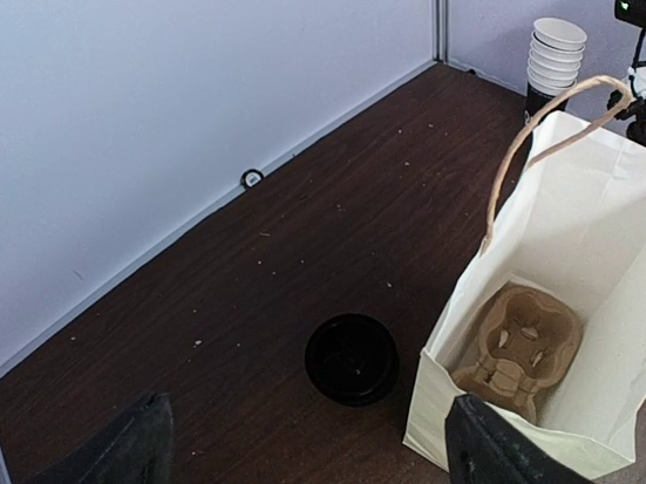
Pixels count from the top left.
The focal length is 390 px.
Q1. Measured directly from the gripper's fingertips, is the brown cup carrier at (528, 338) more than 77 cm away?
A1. no

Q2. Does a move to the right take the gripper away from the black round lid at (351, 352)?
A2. no

